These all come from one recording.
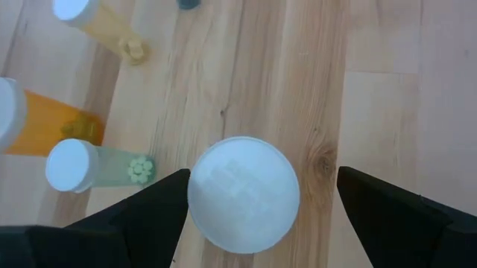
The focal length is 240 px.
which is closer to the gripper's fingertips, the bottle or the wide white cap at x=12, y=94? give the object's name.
The bottle.
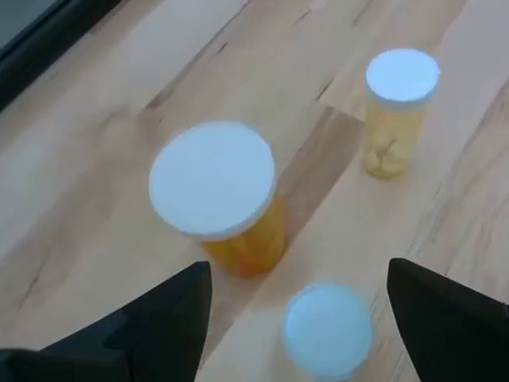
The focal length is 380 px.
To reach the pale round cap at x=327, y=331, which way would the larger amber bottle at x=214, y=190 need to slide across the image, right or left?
Right.
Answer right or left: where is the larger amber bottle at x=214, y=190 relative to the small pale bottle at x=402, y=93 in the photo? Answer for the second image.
Left.
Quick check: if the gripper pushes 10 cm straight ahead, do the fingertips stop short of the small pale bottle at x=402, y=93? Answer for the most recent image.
No.
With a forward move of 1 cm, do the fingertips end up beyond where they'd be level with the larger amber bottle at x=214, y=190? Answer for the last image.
No.
